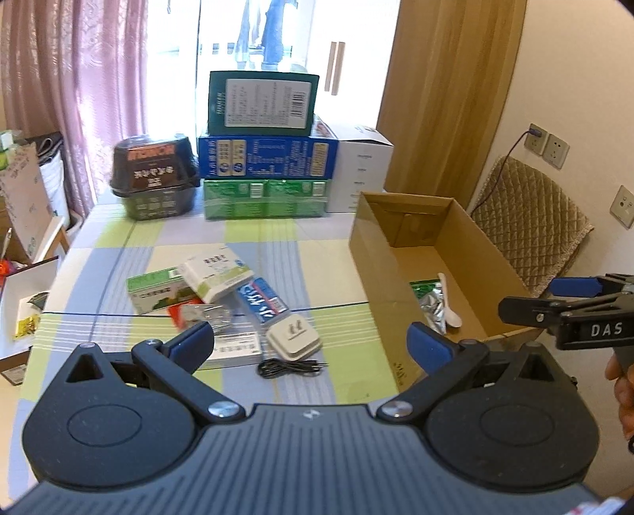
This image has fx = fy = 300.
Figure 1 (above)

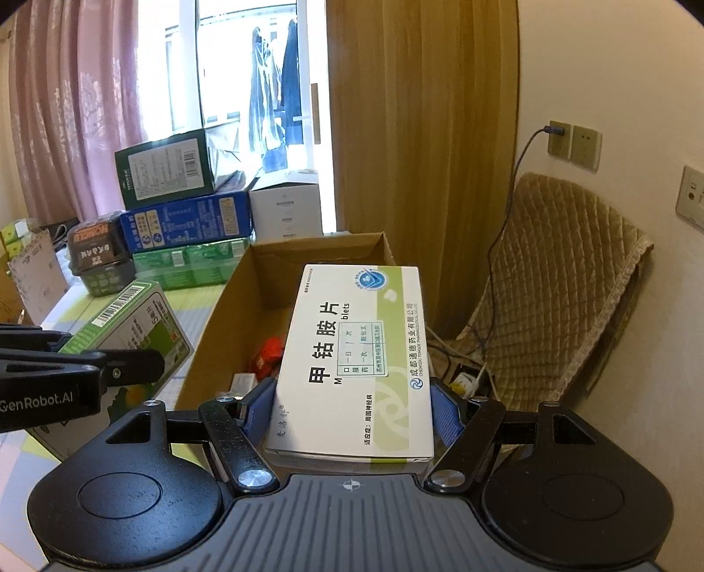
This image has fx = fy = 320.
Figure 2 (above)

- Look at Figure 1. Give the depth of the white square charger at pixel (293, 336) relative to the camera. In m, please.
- 0.388 metres
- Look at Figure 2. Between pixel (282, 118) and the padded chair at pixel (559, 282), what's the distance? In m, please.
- 1.875 metres
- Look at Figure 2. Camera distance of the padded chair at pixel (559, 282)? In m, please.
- 0.589 metres
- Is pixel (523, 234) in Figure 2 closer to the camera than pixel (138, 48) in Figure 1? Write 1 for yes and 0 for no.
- 1
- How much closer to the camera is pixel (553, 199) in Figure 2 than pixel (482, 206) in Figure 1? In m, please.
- 0.301 metres
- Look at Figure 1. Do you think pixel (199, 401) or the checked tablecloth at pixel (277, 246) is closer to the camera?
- pixel (199, 401)
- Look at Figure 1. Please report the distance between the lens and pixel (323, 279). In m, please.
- 0.519 metres
